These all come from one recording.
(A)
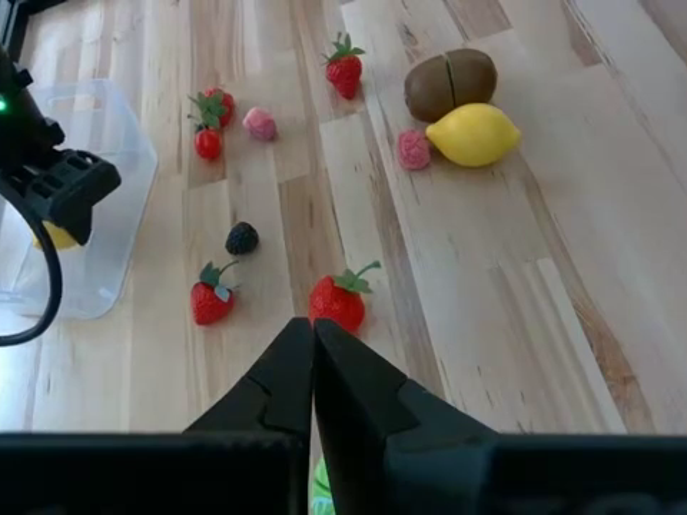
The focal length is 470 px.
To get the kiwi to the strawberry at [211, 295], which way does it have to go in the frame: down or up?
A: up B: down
B
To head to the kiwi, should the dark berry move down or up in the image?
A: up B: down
A
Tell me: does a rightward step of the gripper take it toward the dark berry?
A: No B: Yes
A
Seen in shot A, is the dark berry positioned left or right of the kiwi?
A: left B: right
A
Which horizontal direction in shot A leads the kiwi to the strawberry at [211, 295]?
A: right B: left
B
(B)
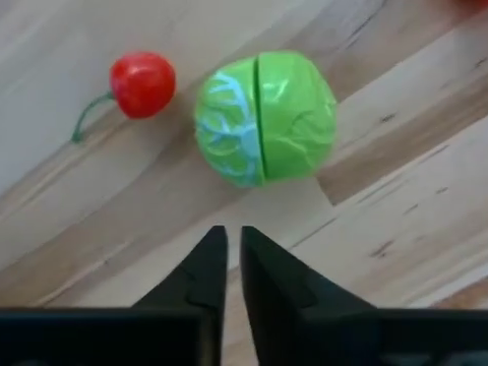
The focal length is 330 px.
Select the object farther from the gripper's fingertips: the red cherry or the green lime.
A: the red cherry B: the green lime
A
